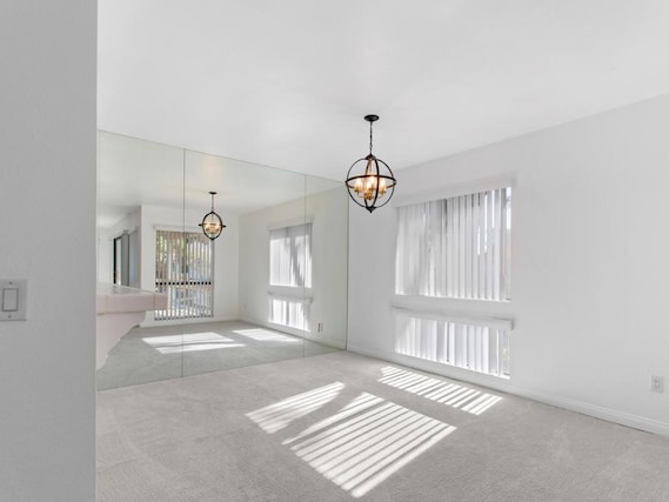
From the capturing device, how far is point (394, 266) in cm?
520

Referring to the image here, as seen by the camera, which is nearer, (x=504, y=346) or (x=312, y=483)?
(x=312, y=483)

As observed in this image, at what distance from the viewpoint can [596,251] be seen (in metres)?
3.33

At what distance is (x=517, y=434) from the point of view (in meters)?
2.90

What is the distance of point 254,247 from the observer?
502 cm

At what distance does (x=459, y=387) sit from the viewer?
13.3 feet

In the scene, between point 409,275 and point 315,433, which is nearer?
point 315,433

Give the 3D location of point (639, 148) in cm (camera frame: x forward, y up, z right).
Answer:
(311, 82, 244)

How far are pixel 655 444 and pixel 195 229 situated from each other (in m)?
4.52

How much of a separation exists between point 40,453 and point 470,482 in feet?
6.94

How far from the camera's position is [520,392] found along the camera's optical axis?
149 inches

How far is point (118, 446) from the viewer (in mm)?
2686

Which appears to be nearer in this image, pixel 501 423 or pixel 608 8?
pixel 608 8

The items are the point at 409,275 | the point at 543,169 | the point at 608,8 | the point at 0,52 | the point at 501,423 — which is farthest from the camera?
the point at 409,275

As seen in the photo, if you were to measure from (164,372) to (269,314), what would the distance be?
4.59ft

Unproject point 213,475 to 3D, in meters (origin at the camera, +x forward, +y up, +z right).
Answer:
(2.30, -1.31, -0.70)

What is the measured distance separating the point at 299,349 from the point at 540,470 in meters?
3.44

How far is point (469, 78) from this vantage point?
2755mm

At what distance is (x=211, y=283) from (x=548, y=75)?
3847 millimetres

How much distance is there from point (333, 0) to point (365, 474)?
263 centimetres

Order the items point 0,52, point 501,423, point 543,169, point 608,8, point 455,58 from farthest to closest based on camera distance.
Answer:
point 543,169
point 501,423
point 455,58
point 608,8
point 0,52

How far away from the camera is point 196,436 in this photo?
2.82 metres

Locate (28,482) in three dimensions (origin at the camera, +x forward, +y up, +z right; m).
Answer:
(1.04, -0.60, -0.79)
